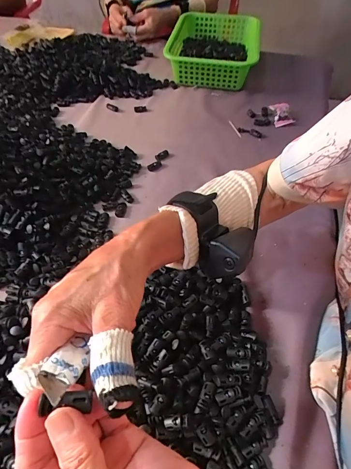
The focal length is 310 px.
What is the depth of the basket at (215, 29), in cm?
81.3
